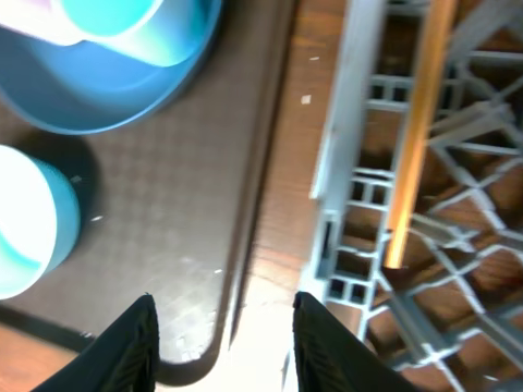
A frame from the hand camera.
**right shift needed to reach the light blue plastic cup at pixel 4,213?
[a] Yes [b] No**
b

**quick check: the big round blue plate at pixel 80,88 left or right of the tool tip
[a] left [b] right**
a

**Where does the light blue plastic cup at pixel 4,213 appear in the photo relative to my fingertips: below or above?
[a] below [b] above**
b

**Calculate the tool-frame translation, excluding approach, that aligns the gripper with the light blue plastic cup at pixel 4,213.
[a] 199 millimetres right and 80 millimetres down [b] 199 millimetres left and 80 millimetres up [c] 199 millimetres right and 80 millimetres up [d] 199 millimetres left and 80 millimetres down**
d

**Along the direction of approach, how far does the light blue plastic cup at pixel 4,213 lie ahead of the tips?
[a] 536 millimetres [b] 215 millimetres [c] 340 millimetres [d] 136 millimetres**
b

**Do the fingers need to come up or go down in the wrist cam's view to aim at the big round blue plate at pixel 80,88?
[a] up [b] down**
a

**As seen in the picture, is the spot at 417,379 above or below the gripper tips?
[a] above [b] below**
b

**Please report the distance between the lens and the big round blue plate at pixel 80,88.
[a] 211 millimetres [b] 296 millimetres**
b

